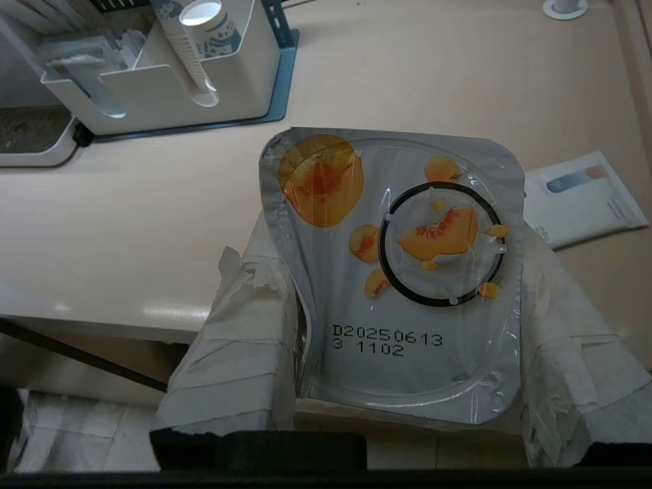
How long would a straight line from the spot at pixel (614, 96) to the spot at pixel (196, 147) be in centimetres? Format: JSON -> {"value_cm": 53.2}
Looking at this photo, what's the depth of the spot at pixel (333, 77) in centimetres? Format: JSON -> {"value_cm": 62.8}
How far from the camera would you say the spot at pixel (109, 265) is in centimetres? Format: JSON -> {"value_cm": 55.2}
Find the distance between the spot at pixel (291, 96) and the camera. (Unit: centimetres) Format: JSON -> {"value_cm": 62.9}
What depth would a depth sensor at the camera report for the spot at pixel (169, 208) in centimetres? Format: JSON -> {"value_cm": 57.6}
